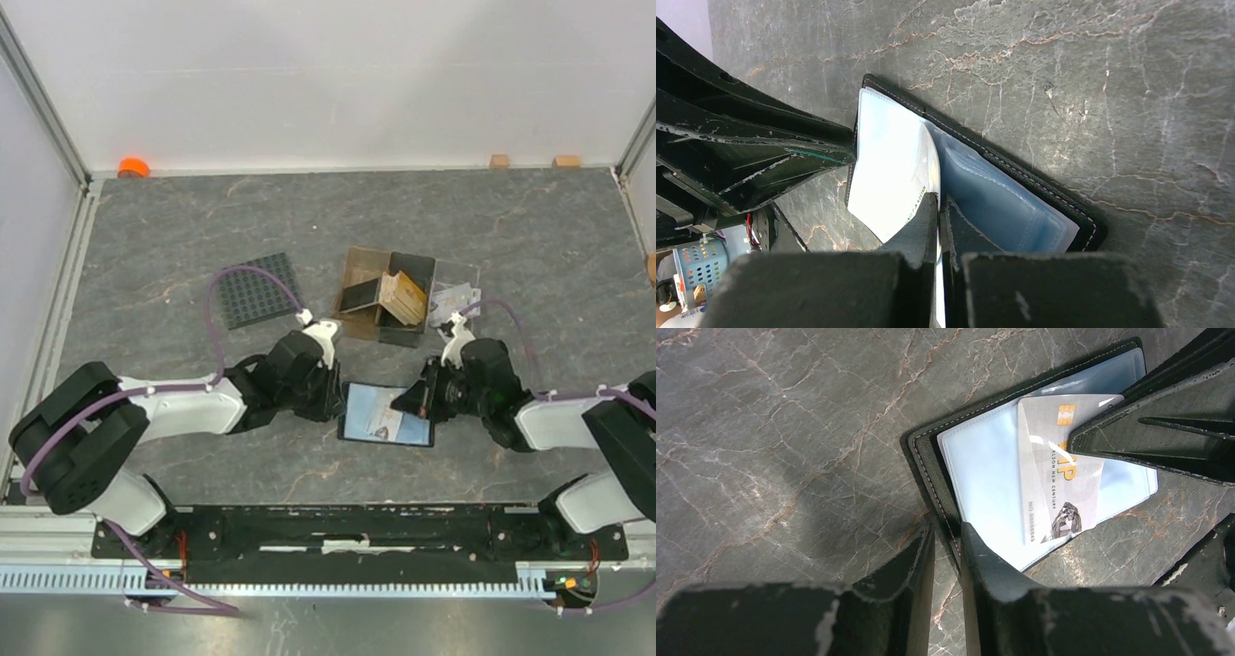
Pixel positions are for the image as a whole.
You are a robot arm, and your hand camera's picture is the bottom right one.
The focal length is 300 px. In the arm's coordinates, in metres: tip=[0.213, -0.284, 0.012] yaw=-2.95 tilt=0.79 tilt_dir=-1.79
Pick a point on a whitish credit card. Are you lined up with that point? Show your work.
Whitish credit card: pixel (1060, 463)
Where the gripper would land, going straight down: (943, 527)
Offset right in the picture ≈ 0.070 m
Offset up in the picture ≈ 0.031 m
Picture right, in the arm's axes = (cos(yaw), sin(yaw)) = (cos(-2.95), sin(-2.95)) = (-0.982, -0.190)
Picture up, in the arm's axes = (-sin(yaw), cos(yaw)) = (0.190, -0.982)
Move = offset right * picture right + offset up * picture up = 0.070 * (-0.982, -0.190) + 0.031 * (0.190, -0.982) = (-0.063, -0.044) m
New position = tip + move = (0.213, -0.284) + (-0.063, -0.044) = (0.150, -0.328) m
Distance to move = sqrt((-0.063)^2 + (-0.044)^2) = 0.077 m
Lined up (within 0.02 m)? 0.077 >= 0.02, so no
